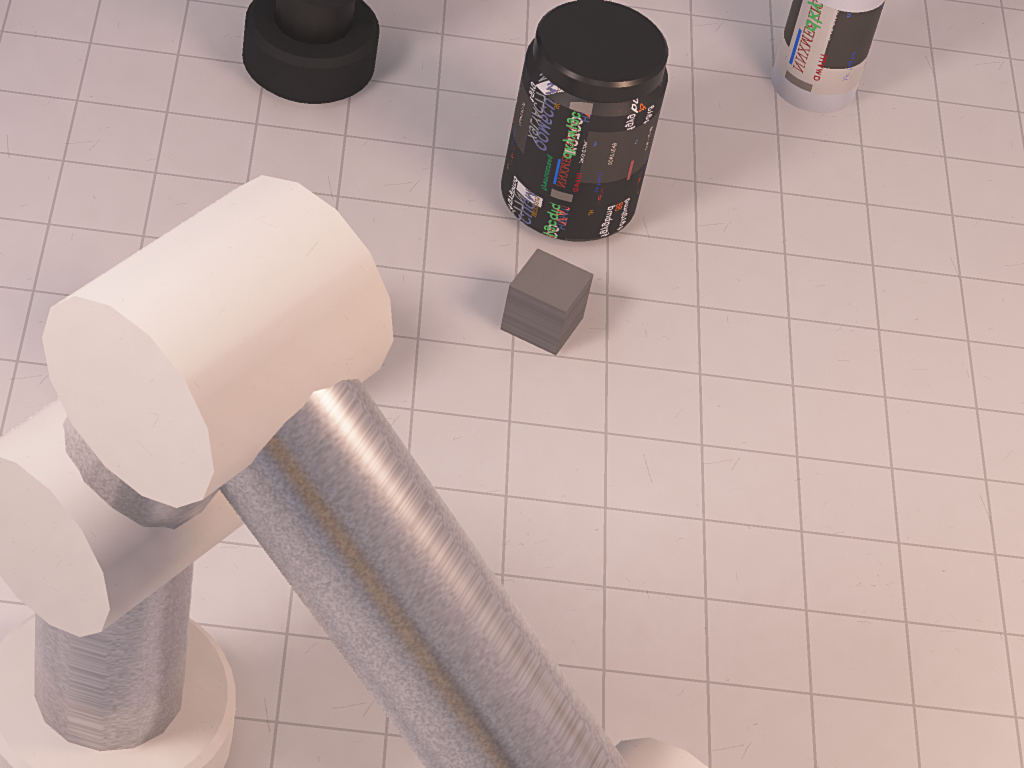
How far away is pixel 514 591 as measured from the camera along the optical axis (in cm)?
126.2

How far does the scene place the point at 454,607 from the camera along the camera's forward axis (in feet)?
3.12

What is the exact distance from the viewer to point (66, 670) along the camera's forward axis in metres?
1.08

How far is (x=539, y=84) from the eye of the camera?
53.94 inches

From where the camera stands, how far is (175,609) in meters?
1.07

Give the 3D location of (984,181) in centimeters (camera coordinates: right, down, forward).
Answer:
(28.8, -12.3, 152.8)

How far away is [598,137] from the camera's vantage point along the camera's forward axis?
4.506ft

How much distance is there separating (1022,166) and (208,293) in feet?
2.58

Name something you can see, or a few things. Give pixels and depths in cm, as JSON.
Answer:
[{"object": "cube", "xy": [546, 301], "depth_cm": 135.4}]

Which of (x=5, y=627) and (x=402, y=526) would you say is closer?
(x=402, y=526)

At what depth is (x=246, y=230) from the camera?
0.91m

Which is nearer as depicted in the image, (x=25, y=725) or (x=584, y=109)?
(x=25, y=725)

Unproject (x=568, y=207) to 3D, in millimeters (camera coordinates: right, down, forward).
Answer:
(32, -99, 1412)

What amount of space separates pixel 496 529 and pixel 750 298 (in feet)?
0.78

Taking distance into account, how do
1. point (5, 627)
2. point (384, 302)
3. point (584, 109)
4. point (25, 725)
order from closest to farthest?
point (384, 302) < point (25, 725) < point (5, 627) < point (584, 109)

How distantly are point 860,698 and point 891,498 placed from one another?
0.14 m

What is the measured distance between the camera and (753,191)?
1491mm

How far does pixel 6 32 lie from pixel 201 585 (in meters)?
0.43
